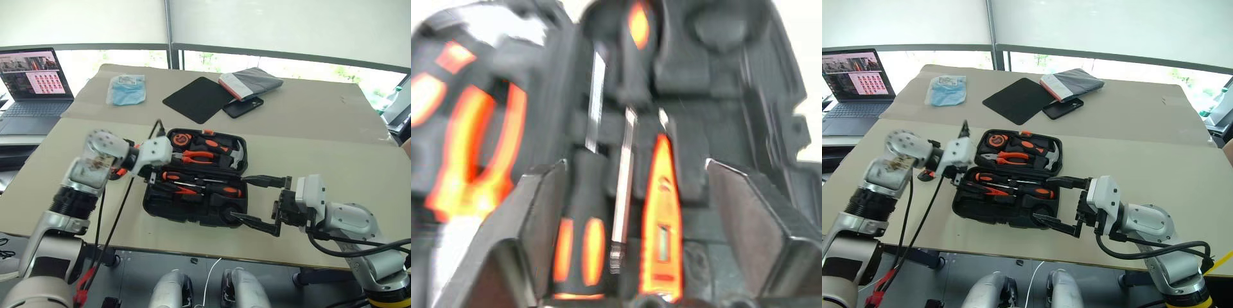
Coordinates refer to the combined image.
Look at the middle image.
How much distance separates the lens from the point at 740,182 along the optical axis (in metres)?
0.110

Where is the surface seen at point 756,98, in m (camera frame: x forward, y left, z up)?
(0.154, -0.085, 0.035)

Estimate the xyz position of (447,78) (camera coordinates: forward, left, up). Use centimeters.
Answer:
(18.7, 12.5, 5.7)

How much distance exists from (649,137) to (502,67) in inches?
4.81

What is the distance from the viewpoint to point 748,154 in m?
0.155

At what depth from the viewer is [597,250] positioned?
13.0 centimetres

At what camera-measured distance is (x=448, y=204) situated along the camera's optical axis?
0.147 m

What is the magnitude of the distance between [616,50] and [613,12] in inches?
1.66

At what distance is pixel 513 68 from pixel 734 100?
15.6 cm

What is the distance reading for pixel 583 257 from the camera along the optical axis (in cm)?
12.7

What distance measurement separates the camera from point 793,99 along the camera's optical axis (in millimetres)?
144

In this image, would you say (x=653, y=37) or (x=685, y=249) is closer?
(x=685, y=249)

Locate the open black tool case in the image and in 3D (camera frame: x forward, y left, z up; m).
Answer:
(719, 96), at (0.167, -0.067, 0.038)

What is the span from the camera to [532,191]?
0.097 metres

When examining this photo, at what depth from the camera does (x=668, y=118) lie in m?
0.156

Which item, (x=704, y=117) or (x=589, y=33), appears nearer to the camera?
(x=704, y=117)

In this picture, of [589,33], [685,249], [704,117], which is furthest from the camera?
[589,33]

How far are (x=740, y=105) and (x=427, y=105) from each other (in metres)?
0.213
